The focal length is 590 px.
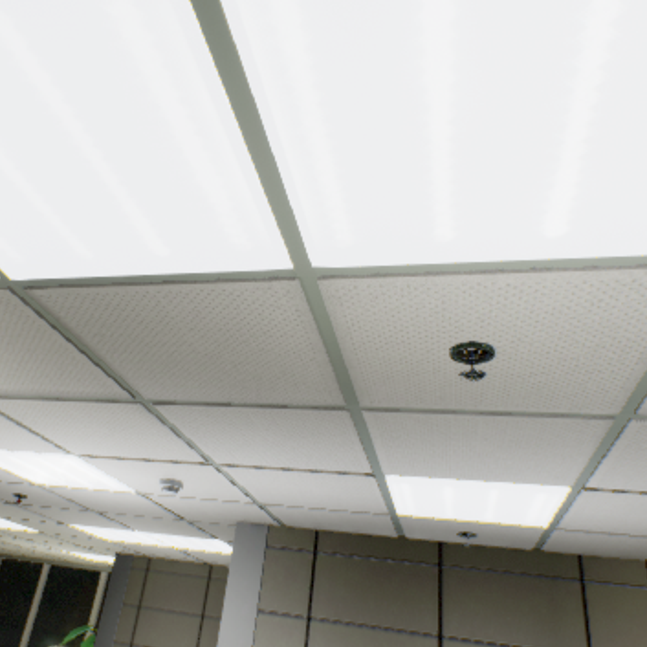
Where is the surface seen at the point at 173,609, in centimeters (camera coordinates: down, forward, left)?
(409, 821, 218)

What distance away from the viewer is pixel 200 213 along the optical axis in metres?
1.45

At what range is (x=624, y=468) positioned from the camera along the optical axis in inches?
110

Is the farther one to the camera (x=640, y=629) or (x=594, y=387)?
(x=640, y=629)

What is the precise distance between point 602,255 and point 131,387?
6.41ft

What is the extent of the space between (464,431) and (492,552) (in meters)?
2.59

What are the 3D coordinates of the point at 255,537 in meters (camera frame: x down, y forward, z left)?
(1.85, 5.04, 0.61)

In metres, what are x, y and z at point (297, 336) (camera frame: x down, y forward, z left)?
(0.04, 1.98, 0.10)

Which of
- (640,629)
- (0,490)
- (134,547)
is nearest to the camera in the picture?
(640,629)

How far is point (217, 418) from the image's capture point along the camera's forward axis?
280cm

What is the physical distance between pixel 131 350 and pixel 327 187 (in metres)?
1.23

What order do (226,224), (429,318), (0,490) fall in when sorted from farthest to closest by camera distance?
(0,490), (429,318), (226,224)

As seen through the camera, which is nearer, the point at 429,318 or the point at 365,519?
the point at 429,318

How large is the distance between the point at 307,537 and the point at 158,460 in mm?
1875

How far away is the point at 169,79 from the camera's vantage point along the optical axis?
43.4 inches

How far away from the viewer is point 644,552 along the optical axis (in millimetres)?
4309

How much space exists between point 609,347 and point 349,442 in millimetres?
1378

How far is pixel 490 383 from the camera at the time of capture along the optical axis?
2159mm

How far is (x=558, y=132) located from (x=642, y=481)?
2340mm

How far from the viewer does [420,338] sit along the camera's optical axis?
1911 millimetres

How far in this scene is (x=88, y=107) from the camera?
3.85 feet

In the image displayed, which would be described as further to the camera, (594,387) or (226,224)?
(594,387)

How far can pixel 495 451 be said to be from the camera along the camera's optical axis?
9.16ft
